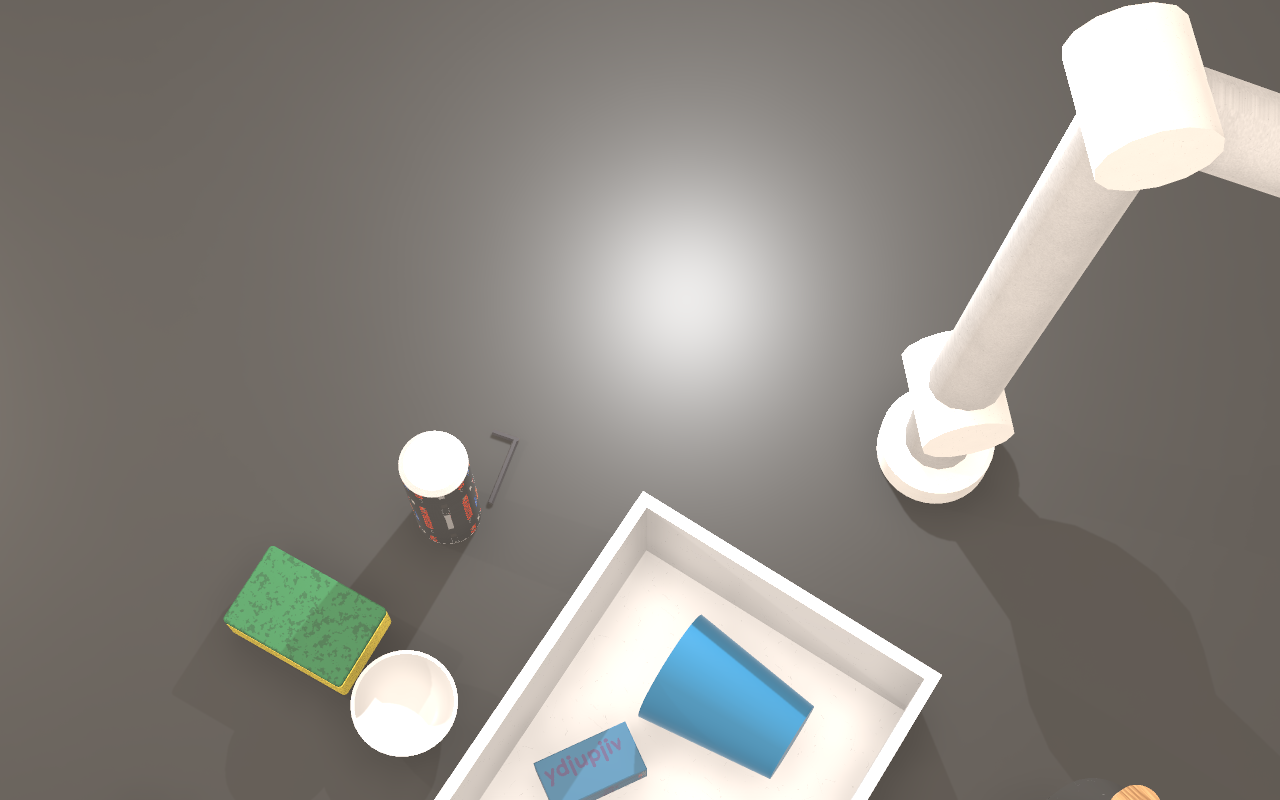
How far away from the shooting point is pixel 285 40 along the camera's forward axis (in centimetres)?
172.8

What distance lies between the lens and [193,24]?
1733 millimetres

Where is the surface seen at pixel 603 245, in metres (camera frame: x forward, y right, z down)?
(1.657, -0.031, -0.133)

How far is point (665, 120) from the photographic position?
1699 millimetres

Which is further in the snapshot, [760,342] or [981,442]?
[760,342]

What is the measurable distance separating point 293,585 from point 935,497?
51.8 centimetres

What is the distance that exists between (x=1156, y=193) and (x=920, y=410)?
379mm

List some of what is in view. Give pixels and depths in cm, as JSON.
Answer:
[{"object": "sponge", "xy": [308, 620], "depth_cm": 150.3}, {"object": "bowl", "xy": [404, 703], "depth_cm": 151.4}]

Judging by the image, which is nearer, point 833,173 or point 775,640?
point 775,640

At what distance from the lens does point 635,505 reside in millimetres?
1449

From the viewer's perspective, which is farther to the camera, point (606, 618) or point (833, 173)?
point (833, 173)

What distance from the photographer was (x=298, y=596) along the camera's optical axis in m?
1.510

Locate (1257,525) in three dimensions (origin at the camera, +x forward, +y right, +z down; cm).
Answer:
(156.9, 50.4, 10.2)

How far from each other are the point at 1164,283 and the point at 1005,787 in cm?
45.8

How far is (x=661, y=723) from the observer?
1455 millimetres

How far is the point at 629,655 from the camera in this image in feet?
5.014

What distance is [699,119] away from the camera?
169.9cm

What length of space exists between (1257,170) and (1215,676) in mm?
596
